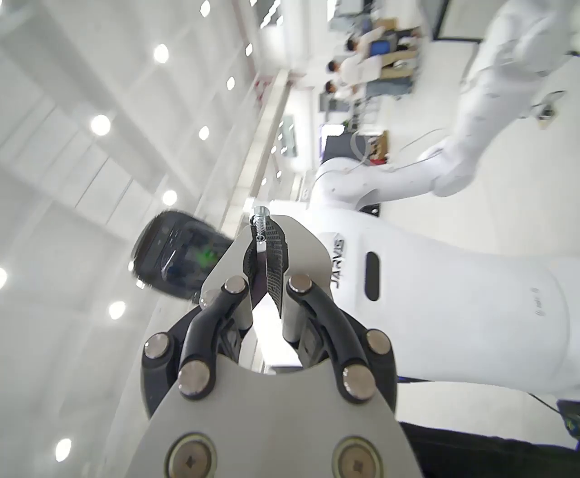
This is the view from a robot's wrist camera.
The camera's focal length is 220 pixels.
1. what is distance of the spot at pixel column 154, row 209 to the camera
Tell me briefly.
Depth: 14 ft.
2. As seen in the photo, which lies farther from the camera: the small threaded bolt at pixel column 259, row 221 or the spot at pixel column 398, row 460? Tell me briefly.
The small threaded bolt at pixel column 259, row 221 sits farther back.
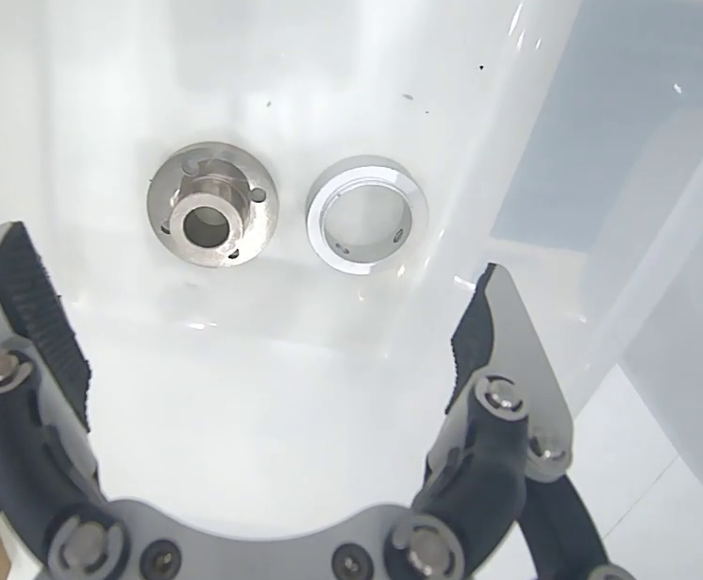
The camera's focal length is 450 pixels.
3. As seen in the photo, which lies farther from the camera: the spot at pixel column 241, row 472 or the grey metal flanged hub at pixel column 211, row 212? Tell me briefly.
The spot at pixel column 241, row 472 sits farther back.
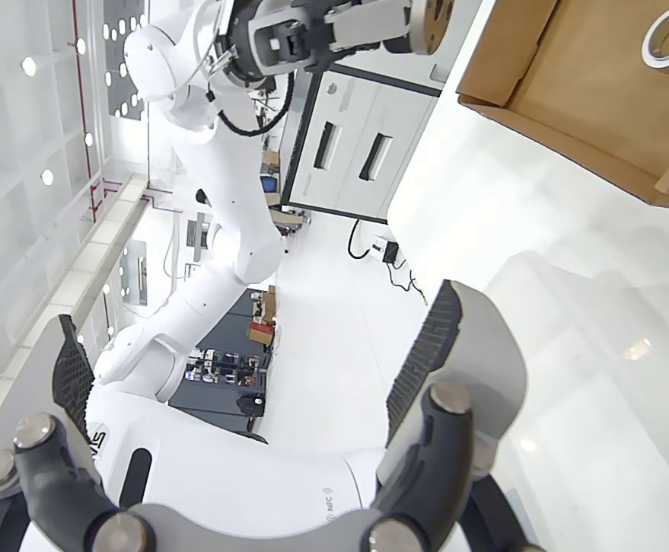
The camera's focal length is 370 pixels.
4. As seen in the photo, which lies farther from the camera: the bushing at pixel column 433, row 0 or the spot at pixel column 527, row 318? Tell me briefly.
The spot at pixel column 527, row 318 sits farther back.
